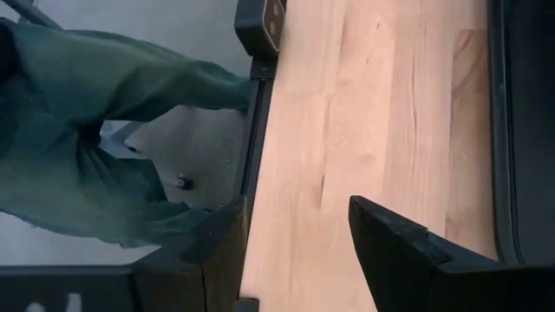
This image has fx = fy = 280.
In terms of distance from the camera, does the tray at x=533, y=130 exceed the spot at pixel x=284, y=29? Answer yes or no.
no
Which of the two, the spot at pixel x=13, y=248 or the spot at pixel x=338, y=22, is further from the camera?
the spot at pixel x=13, y=248
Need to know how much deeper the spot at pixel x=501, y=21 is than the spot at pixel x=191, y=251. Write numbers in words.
fifteen centimetres
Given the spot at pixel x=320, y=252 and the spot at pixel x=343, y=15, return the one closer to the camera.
the spot at pixel x=320, y=252
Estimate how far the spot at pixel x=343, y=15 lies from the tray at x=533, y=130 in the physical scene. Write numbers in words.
eighteen centimetres
